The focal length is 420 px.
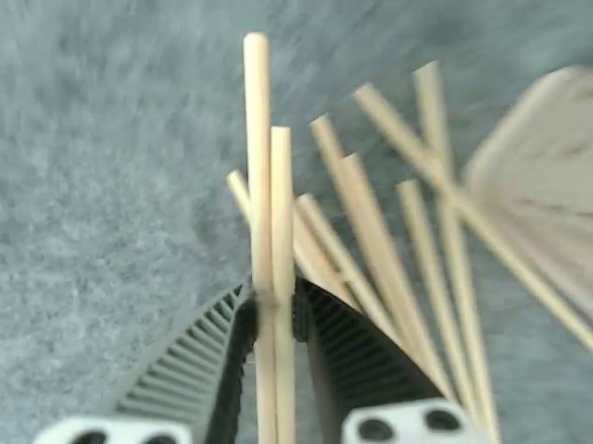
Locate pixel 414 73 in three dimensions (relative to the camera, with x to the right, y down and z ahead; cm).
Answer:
(5.0, -6.2, 17.3)

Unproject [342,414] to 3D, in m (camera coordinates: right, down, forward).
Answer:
(0.009, 0.036, 0.078)

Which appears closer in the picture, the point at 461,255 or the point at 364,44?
the point at 364,44

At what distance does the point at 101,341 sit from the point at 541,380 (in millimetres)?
214

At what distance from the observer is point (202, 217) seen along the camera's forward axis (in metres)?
0.174

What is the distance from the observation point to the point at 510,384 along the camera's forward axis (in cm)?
21.2

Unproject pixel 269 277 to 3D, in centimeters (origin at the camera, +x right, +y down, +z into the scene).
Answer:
(-0.8, 1.7, 13.0)

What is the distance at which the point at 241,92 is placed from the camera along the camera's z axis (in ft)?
0.542

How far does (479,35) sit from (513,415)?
0.609 ft

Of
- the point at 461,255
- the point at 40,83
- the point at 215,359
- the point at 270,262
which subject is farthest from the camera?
the point at 461,255

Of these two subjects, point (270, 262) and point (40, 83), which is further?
point (40, 83)

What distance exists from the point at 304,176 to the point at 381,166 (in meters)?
0.034

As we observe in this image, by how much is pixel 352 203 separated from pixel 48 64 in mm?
128

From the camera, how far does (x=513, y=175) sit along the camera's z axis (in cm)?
16.3

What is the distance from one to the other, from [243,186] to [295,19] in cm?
6.8

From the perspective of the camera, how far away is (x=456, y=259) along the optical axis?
0.191 m

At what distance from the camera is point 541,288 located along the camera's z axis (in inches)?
7.91

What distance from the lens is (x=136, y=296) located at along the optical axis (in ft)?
0.578

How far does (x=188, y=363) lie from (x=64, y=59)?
12.5 centimetres

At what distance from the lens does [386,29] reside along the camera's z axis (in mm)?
168

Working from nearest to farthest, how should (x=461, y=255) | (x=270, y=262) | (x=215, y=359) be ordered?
(x=215, y=359)
(x=270, y=262)
(x=461, y=255)

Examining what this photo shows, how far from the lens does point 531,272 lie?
0.650ft

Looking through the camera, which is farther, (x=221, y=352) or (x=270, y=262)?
(x=270, y=262)
